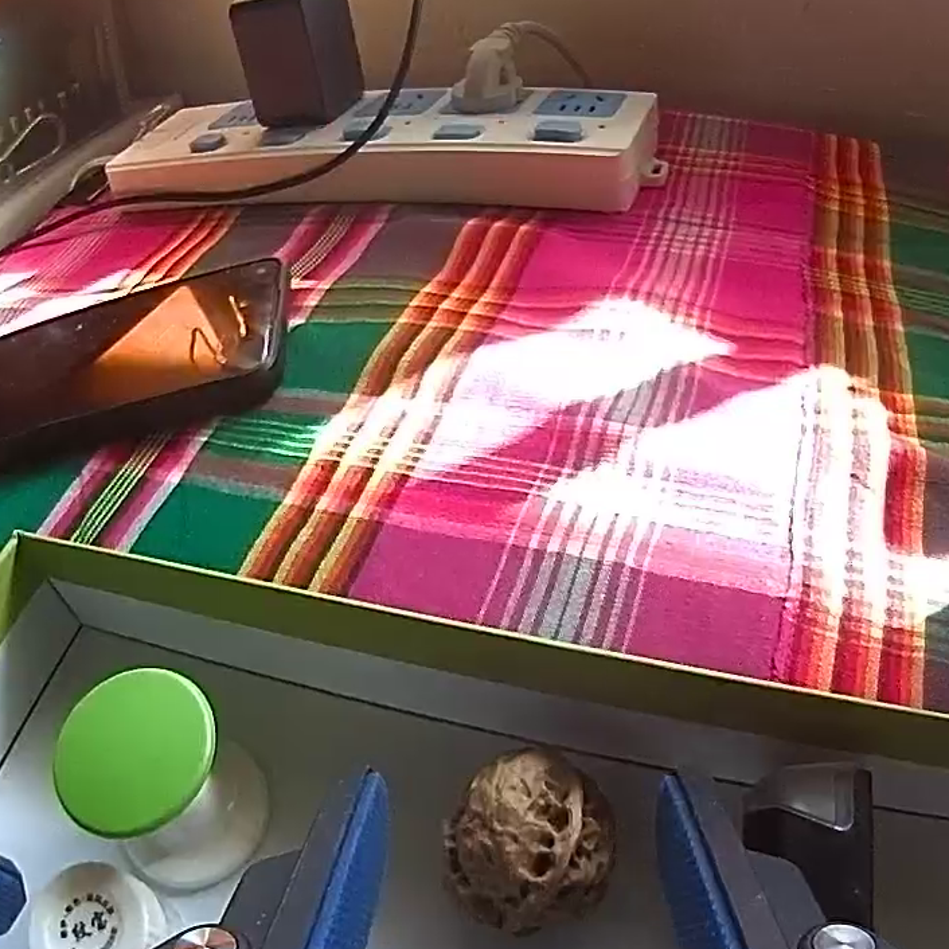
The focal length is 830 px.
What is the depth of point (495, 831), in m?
0.121
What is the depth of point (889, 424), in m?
0.207
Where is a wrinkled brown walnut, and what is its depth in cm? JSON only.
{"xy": [527, 842], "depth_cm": 12.1}
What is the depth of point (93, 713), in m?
0.136
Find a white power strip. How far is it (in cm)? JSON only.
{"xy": [385, 143], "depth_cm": 29.3}
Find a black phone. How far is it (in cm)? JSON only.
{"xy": [90, 371], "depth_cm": 23.8}
